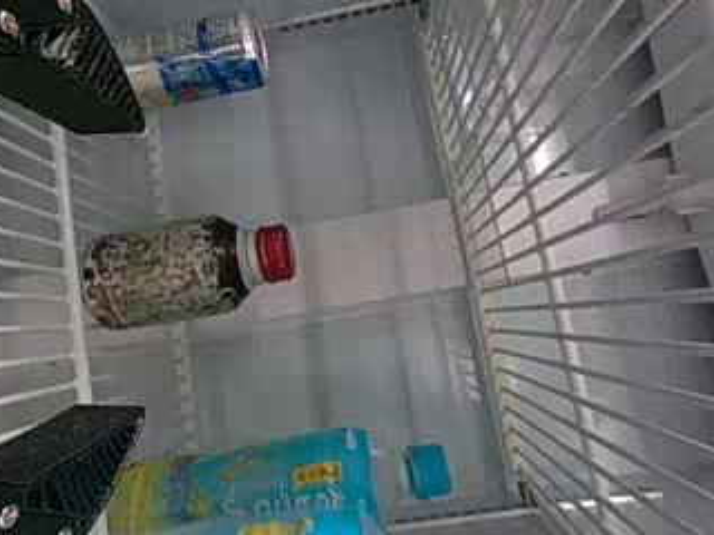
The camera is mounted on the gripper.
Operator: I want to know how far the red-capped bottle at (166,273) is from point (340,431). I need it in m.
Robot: My estimate is 0.146 m.
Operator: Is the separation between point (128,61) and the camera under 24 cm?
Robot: no
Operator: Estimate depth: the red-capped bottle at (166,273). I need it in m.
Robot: I'd say 0.283 m.
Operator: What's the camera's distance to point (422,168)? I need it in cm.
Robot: Maybe 48.1 cm.
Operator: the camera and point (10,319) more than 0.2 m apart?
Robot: yes
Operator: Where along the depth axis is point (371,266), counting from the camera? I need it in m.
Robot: Depth: 0.456 m.
